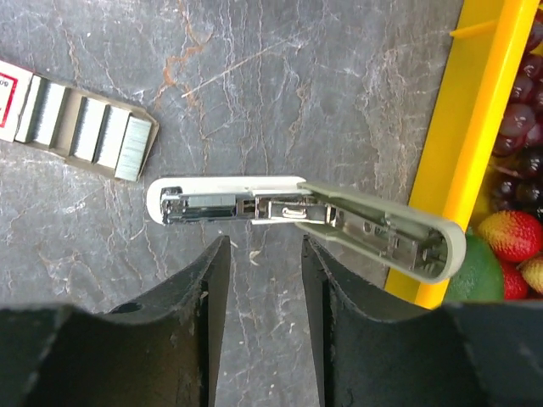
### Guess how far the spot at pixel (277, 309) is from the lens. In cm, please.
25.9 cm

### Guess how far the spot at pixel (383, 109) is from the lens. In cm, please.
23.5 cm

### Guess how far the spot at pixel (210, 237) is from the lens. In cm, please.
22.9 cm

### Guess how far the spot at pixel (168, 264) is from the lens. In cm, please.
22.7 cm

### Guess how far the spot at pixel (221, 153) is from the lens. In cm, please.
21.5 cm

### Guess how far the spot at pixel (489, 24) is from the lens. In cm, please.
19.0 cm

